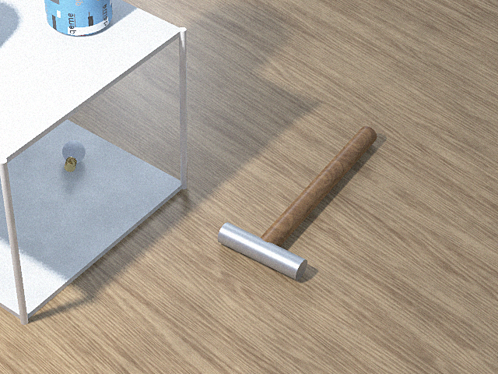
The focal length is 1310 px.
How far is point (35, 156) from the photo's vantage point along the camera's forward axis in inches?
65.95

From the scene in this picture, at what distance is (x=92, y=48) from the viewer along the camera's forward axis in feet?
4.770

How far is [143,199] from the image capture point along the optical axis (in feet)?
5.321

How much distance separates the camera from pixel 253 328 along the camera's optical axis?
4.859 ft

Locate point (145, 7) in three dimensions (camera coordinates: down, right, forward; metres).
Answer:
(-0.266, -0.154, 1.935)

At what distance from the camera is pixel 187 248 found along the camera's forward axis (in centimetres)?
157.2

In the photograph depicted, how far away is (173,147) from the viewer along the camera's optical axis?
1.706 meters

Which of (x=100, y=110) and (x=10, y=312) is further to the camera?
(x=100, y=110)

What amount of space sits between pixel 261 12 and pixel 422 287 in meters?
0.581

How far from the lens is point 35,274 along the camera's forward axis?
4.997 ft

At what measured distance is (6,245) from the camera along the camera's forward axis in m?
1.557

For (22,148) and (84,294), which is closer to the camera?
(22,148)

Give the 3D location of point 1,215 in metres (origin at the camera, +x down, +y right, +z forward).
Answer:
(0.035, -0.302, 1.594)

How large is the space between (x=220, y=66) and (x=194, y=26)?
0.101 m

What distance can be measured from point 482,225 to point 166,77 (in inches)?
19.41

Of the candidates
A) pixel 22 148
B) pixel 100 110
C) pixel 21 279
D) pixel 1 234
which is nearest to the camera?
pixel 22 148
